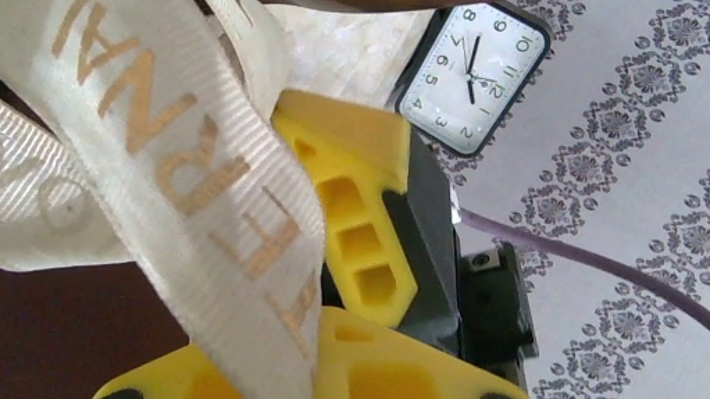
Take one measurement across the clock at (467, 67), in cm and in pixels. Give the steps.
Real size ≈ 10.2 cm
Opposite edges: (422, 38), (514, 98)
Apparent size = √((514 − 422)² + (98 − 38)²) = 110 px
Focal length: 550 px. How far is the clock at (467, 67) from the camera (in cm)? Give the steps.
Distance = focal length × real size ÷ apparent size = 550 × 10.2 ÷ 110 = 51.0 cm
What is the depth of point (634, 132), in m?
0.600
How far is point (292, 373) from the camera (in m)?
0.066
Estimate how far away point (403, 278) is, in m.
0.131
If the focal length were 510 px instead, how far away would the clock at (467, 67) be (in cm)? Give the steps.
Distance = focal length × real size ÷ apparent size = 510 × 10.2 ÷ 110 = 47.3 cm
